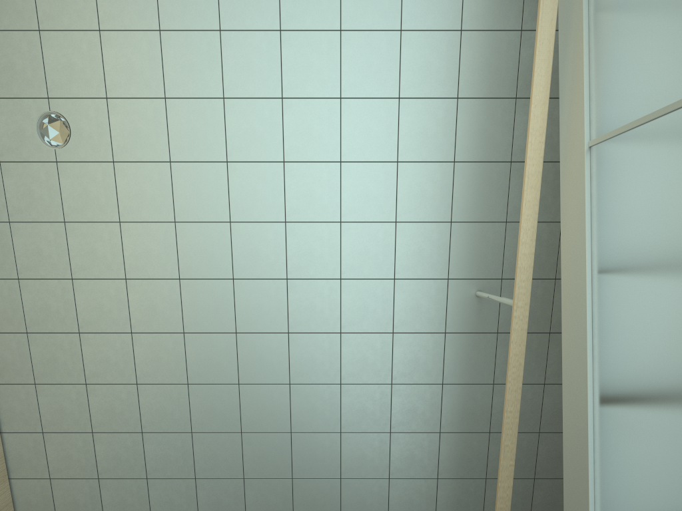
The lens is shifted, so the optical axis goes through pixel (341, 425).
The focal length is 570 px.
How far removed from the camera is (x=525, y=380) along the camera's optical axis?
3.58 m

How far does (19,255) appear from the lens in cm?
336

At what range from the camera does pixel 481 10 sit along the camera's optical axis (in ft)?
9.86

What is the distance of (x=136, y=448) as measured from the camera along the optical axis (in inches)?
146

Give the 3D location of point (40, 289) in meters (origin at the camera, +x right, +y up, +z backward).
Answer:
(-1.82, 0.82, -3.42)

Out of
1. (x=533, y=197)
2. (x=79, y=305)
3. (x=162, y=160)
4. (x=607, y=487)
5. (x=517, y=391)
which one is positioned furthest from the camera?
(x=79, y=305)

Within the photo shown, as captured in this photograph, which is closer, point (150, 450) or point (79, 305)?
point (79, 305)

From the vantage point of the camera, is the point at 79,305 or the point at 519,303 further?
the point at 79,305

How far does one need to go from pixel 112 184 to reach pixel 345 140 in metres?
1.36

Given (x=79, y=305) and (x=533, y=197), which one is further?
(x=79, y=305)

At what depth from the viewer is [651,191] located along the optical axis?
5.67 feet

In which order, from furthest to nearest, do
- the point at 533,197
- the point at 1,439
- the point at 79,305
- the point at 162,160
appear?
1. the point at 1,439
2. the point at 79,305
3. the point at 162,160
4. the point at 533,197

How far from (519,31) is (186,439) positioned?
3025 mm

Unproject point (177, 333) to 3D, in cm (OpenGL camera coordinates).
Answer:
(-101, 56, -349)

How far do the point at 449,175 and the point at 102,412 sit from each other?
8.45 ft

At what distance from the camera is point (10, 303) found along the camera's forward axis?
3.44 m

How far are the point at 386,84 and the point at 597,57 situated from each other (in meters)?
1.33

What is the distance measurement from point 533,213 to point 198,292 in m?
1.95

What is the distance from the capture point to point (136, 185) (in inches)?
128

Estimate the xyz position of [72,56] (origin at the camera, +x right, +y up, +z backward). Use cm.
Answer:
(-145, 200, -307)

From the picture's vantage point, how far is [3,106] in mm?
3135

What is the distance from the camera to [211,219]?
3303 millimetres

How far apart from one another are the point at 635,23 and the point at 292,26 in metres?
1.90
